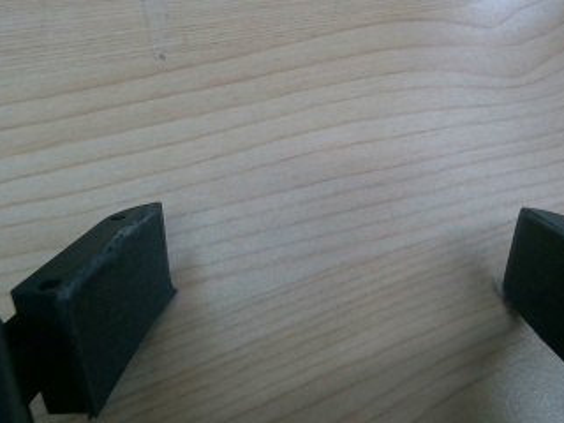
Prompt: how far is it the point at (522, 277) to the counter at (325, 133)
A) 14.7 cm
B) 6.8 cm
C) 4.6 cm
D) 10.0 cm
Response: B

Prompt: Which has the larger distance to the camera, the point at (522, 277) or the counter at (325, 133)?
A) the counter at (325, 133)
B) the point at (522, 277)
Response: A

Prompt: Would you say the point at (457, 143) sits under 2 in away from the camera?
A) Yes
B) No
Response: B

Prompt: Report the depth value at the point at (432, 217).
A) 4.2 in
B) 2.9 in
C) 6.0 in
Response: A

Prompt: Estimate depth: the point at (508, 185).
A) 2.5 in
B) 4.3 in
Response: B

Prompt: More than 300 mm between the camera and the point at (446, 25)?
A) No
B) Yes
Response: A

